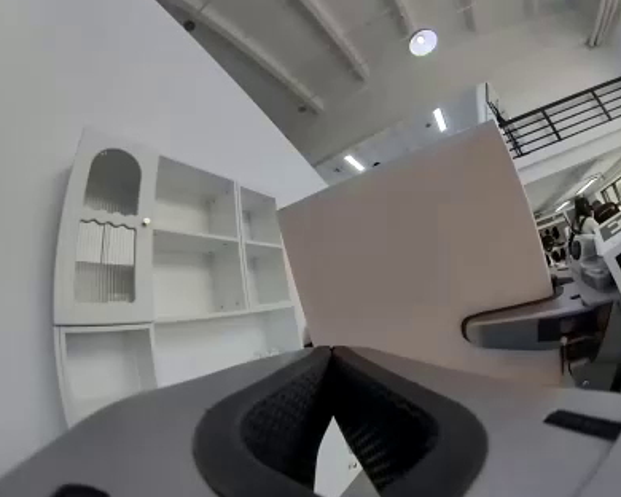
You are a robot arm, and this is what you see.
Prompt: I want to know how far the spot at (374, 109) is from the camera. Answer in meters.
Response: 4.73 meters

Prompt: I want to know how far the pink box @ (416, 244) is from the camera. Answer in meters.
Response: 0.20 meters

Prompt: I want to know how far the spot at (199, 389) is from the camera. Answer in meters.
Response: 0.07 meters

Prompt: I want to know how far the spot at (472, 191) is from the camera. Answer in meters.
Response: 0.17 meters

Prompt: I want to know how far the spot at (226, 82) is from the camera. Answer in meters.
Response: 1.58 meters

Prompt: I want to know how far the spot at (333, 161) is from the camera. Answer in meters.
Response: 5.57 meters

Prompt: Could you tell me how far apart the pink box @ (416, 244) and the spot at (374, 109) really are (meters)?
Response: 5.66 meters

